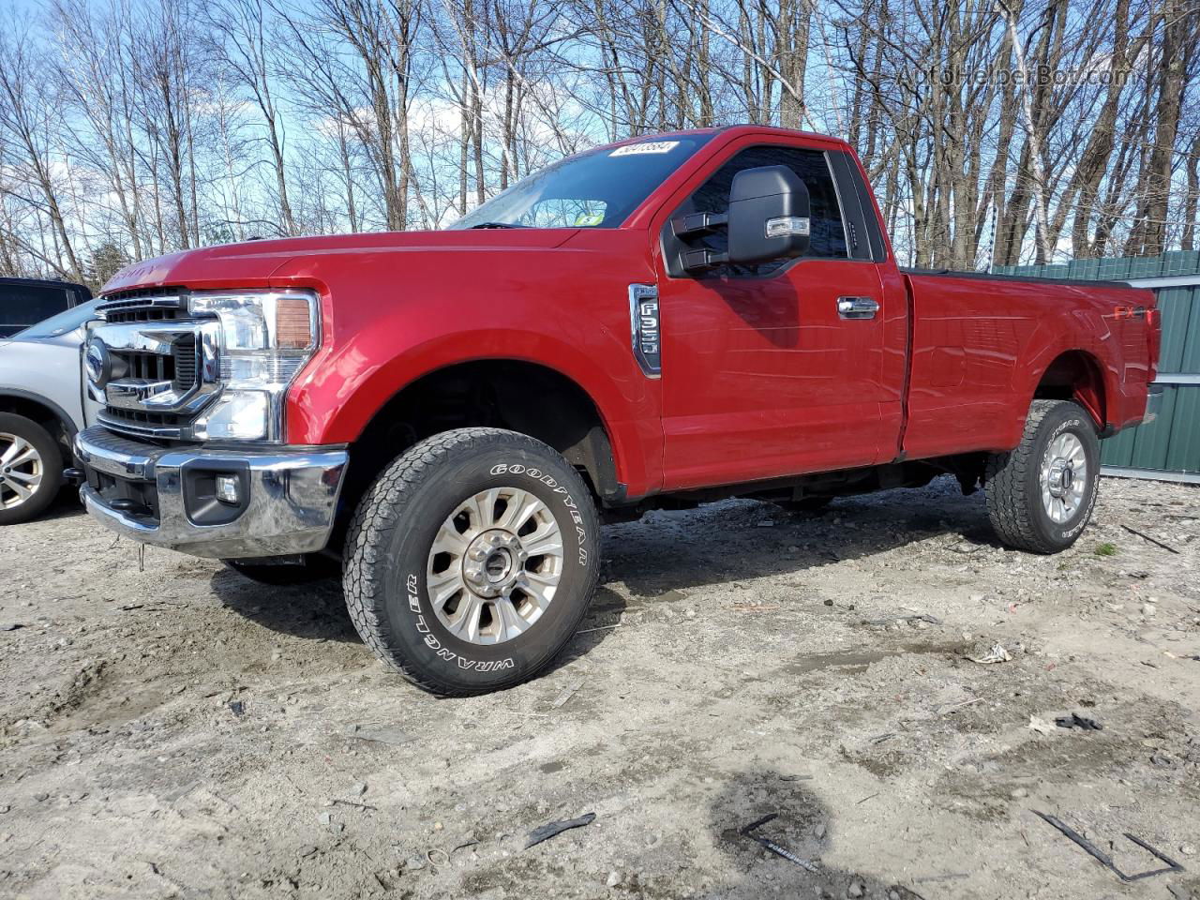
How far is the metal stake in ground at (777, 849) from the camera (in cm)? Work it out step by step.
Edge pixels: (739, 828), (818, 871)
Real size: about 22.2 cm
Size in the image = sqrt((818 - 739)^2 + (871 - 828)^2) = 90 px
Focal length: about 850 px
Distance from the camera = focal length * real size / size in the image = 850 * 22.2 / 90 = 209.7 cm
